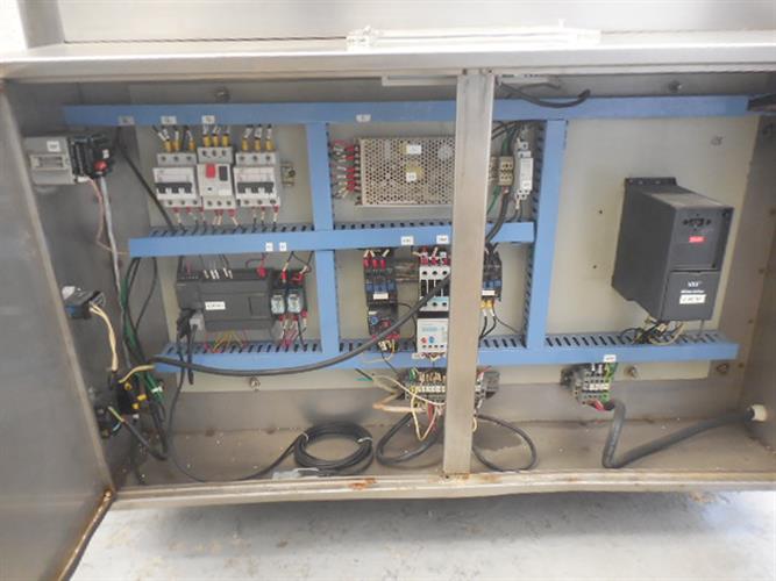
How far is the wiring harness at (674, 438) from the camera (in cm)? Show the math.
Edge pixels: (602, 407), (767, 410)
Actual size ~ 26.3 cm
Apparent size = sqrt((767 - 602)**2 + (410 - 407)**2) = 165 px
Focal length ~ 560 px
Distance = focal length * actual size / apparent size = 560 * 26.3 / 165 = 89.3 cm
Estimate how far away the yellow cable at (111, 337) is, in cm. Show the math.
Edge pixels: (92, 302), (117, 371)
Actual size ~ 9.0 cm
Apparent size = sqrt((117 - 92)**2 + (371 - 302)**2) = 73 px
Distance = focal length * actual size / apparent size = 560 * 9.0 / 73 = 69.0 cm
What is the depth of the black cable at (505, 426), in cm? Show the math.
Edge pixels: (472, 447), (536, 448)
Actual size ~ 10.0 cm
Apparent size = sqrt((536 - 472)**2 + (448 - 447)**2) = 64 px
Distance = focal length * actual size / apparent size = 560 * 10.0 / 64 = 87.5 cm
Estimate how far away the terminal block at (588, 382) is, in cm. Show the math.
Edge pixels: (559, 382), (613, 382)
Actual size ~ 8.4 cm
Apparent size = 613 - 559 = 54 px
Distance = focal length * actual size / apparent size = 560 * 8.4 / 54 = 87.1 cm
